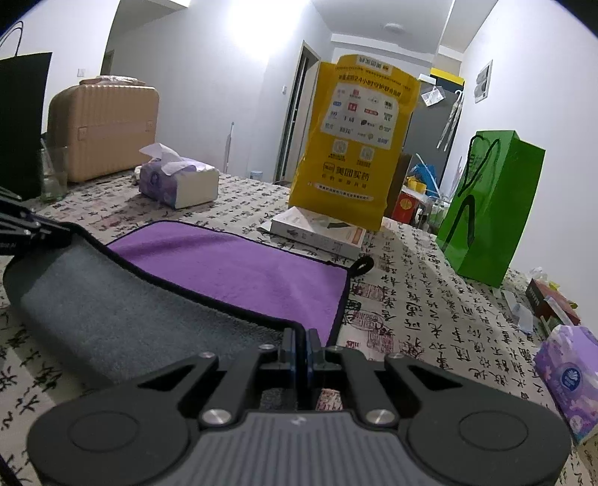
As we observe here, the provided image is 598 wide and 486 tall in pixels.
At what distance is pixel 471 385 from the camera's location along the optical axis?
6.1cm

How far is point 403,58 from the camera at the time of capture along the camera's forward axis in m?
3.276

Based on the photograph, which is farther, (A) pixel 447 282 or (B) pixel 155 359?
(A) pixel 447 282

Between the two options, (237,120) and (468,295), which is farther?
(237,120)

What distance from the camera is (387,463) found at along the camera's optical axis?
0.041 metres

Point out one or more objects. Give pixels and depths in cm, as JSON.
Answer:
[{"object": "towel", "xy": [243, 277], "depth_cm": 28.2}]

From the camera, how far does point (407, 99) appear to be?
15.25 inches

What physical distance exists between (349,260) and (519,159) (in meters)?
0.335

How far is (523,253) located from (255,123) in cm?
266.5

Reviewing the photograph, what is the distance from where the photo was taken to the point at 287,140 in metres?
3.595

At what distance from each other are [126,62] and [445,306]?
15.104 ft

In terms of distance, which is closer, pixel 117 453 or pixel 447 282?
pixel 117 453

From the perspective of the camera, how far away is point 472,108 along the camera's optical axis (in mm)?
1778

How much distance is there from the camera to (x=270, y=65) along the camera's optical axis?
2328 mm

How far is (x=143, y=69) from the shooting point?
253.2 cm

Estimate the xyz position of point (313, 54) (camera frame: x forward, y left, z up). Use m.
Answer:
(3.071, -0.199, 3.066)

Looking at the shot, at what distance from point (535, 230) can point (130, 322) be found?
44.53 inches

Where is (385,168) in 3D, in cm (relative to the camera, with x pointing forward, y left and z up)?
(44.4, -14.8, 17.6)
